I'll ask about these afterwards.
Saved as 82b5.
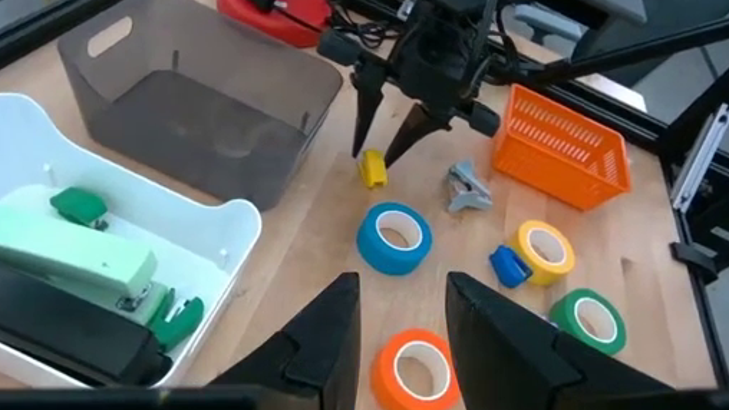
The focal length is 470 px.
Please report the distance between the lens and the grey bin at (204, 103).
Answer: The grey bin at (204, 103) sits about 45.4 centimetres away.
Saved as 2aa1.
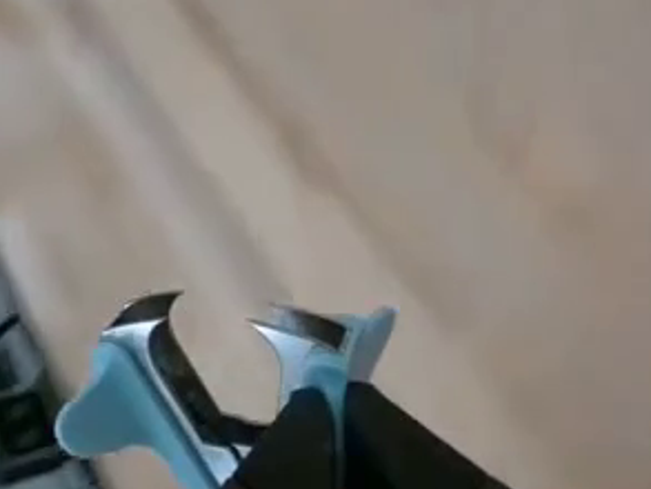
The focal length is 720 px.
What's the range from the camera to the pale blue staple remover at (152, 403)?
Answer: 12.6 centimetres from the camera.
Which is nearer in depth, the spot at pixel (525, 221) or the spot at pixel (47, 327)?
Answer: I'd say the spot at pixel (525, 221).
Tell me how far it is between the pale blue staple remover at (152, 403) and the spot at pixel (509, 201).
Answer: Looks like 13.1 centimetres.
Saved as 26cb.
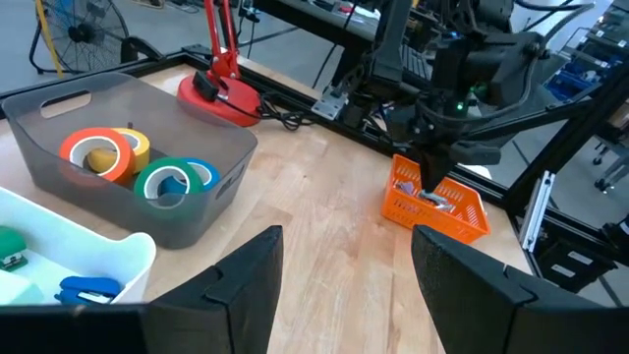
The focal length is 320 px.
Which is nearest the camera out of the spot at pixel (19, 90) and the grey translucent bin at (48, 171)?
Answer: Looks like the grey translucent bin at (48, 171).
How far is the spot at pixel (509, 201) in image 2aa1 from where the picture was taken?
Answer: Approximately 21.7 centimetres.
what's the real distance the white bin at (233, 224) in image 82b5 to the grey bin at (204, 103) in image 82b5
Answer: Around 19.4 centimetres, point to point.
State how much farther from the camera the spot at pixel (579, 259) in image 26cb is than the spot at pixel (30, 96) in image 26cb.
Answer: Estimated 34.0 centimetres.
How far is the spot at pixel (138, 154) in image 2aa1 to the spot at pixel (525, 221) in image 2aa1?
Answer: My estimate is 19.3 centimetres.
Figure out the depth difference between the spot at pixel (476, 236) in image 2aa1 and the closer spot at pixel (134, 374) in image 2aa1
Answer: 9.9 centimetres farther.
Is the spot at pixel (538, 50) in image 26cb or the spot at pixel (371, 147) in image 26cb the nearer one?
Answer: That's the spot at pixel (538, 50) in image 26cb.
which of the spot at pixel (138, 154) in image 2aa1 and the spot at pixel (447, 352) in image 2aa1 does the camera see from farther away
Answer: I think the spot at pixel (138, 154) in image 2aa1.
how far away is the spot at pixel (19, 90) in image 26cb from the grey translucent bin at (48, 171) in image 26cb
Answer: The distance is about 17.9 centimetres.
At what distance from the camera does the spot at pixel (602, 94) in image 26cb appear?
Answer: Approximately 49.4 centimetres.
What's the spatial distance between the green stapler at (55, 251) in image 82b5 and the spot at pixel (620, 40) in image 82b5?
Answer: 100.8 centimetres
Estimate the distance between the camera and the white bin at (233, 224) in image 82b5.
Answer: 31.1 centimetres or so.
